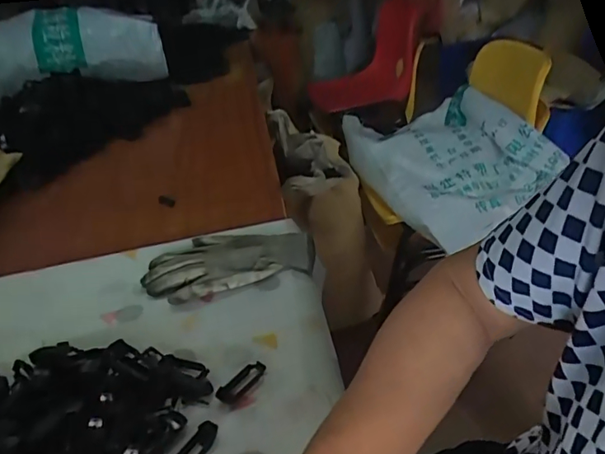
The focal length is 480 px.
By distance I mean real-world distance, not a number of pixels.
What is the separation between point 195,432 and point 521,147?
807mm

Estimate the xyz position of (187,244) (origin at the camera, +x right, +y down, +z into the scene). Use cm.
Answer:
(-15.3, 2.3, 64.3)

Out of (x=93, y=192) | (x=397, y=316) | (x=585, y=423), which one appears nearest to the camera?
(x=585, y=423)

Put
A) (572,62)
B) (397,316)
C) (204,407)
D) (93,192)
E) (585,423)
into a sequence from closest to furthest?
1. (585,423)
2. (397,316)
3. (204,407)
4. (93,192)
5. (572,62)

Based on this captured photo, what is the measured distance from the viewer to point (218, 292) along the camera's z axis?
1.874 feet

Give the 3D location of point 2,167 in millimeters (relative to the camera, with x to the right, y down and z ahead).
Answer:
(-519, -103, 839)

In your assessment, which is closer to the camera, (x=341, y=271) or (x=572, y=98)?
(x=341, y=271)

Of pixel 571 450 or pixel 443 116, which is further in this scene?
pixel 443 116

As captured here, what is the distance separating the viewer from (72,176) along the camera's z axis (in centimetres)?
99.8

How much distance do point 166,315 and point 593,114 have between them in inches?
65.09

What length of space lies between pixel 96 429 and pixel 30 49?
1.181 meters

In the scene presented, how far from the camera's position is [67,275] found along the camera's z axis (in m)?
0.603

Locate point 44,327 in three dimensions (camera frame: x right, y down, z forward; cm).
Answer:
(-29.4, 11.5, 55.4)

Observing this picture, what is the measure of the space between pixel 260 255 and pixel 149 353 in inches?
6.93

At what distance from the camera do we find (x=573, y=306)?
0.321 m

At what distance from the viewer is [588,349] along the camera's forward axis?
0.306 metres

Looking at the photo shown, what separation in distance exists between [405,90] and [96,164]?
959 millimetres

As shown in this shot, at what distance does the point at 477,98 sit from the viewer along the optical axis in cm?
105.8

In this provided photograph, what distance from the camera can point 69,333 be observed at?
542 millimetres

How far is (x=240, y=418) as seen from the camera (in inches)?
17.27

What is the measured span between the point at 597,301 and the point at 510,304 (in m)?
0.069

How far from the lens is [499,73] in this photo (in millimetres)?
1087

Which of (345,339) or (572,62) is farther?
(572,62)
